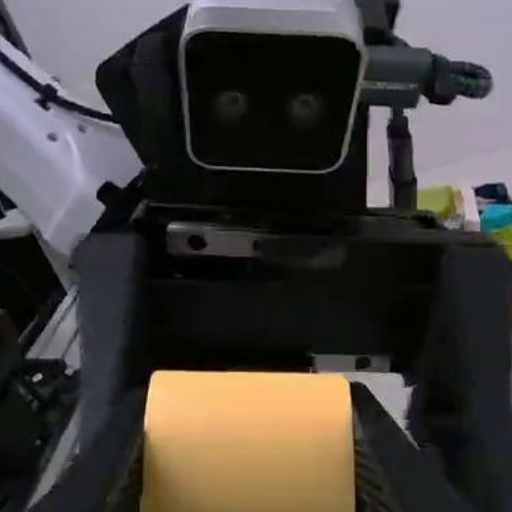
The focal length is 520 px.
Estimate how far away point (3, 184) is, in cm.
26.6
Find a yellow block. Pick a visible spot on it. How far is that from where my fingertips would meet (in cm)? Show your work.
Where the fingertips would meet: pixel (253, 414), depth ≈ 9.5 cm
Yellow block: pixel (250, 453), depth ≈ 7.8 cm
Forward = object depth - fingertip depth = 7.8 - 9.5 = -1.7 cm
Right of the fingertips ≈ -0.1 cm
Down from the fingertips ≈ 0.0 cm
Total distance = sqrt(forward^2 + right^2 + down^2) = sqrt((-1.7)^2 + (-0.1)^2 + 0.0^2) = 1.7 cm
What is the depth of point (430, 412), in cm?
13.8
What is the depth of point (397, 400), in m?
0.45
